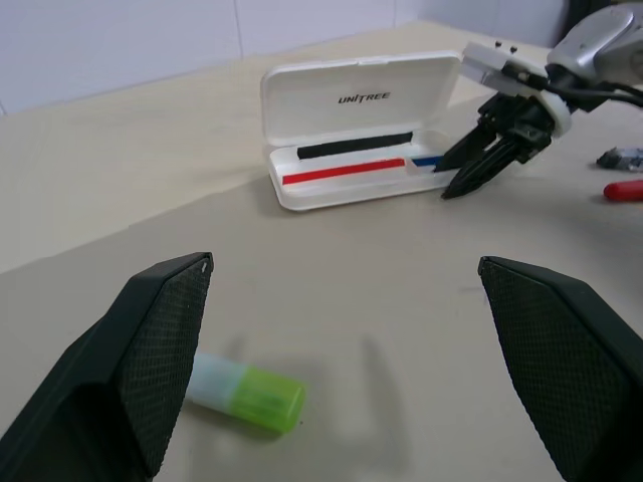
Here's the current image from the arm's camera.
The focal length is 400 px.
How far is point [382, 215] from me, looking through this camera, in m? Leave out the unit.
0.342
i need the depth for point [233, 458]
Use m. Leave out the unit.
0.187
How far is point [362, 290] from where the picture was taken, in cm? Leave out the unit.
27.2
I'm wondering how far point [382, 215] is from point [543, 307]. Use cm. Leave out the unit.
26.8
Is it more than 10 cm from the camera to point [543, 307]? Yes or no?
no
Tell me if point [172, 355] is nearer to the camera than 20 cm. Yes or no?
yes
